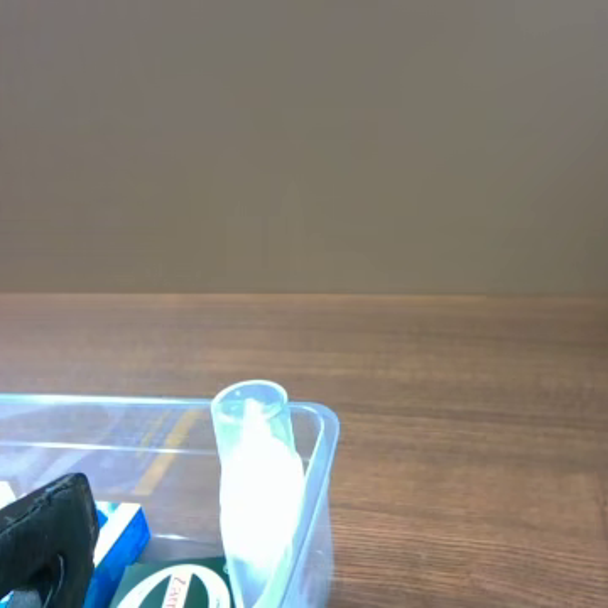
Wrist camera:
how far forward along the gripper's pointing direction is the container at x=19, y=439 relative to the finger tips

approximately 18.3 centimeters

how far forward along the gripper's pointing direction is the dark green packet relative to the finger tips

approximately 11.2 centimeters

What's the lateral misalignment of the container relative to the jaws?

20.9 centimeters to the left

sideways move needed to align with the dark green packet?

9.3 centimeters to the left

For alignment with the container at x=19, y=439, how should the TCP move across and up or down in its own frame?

20.9 centimeters to the left / 13.5 centimeters down

